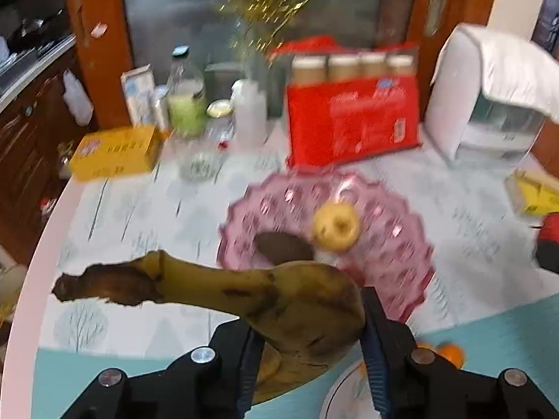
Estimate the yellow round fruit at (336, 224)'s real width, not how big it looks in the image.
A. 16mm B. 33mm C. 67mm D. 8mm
C
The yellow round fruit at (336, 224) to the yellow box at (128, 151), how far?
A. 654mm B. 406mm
B
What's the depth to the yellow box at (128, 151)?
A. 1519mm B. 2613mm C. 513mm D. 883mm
C
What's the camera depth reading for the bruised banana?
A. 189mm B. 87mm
B
